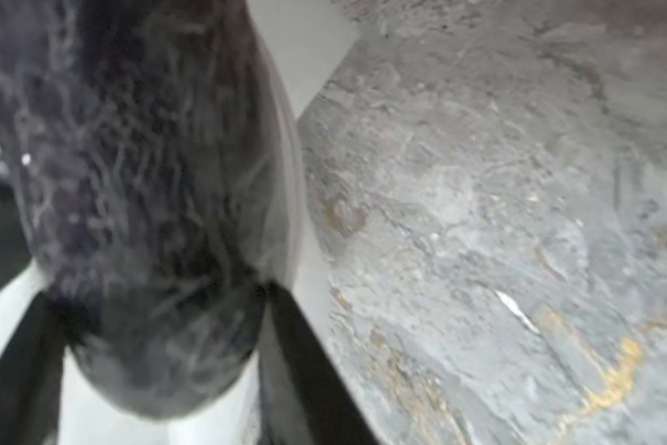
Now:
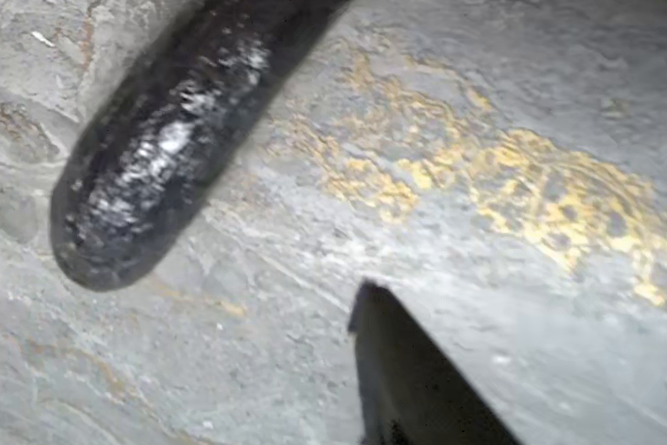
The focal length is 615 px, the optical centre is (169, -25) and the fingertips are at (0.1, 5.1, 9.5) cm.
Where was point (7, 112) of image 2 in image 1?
[405, 371]
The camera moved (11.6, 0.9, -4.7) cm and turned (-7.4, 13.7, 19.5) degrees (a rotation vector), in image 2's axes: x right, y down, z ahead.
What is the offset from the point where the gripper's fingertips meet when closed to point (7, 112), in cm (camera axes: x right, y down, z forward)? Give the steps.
Same point in image 1: (405, 371)
Lens distortion: small
Corrected for the turn = (405, 371) rotated by (7.4, -13.7, -19.5) degrees = (330, 181)
Disparity in x = 330 - 7 = 323 px
Pixels from centre = 330 - 169 = 161 px
Depth = (focal length · move right - pixels from centre · move ahead) / disparity = (615 · 11.6 - 161 · (-4.7)) / 323 = (7134 - (-756.7)) / 323 = 7890.7 / 323 = 24.4 cm
Right of the camera ≈ -6.4 cm
Down from the camera ≈ 5.0 cm
From the fingertips = (right, down, depth) - fingertips = (-6.4, 5.0, 24.4) - (0.1, 5.1, 9.5) = (-6.5, -0.1, 14.9) cm
If I closed now, would that point be between the fingertips? no
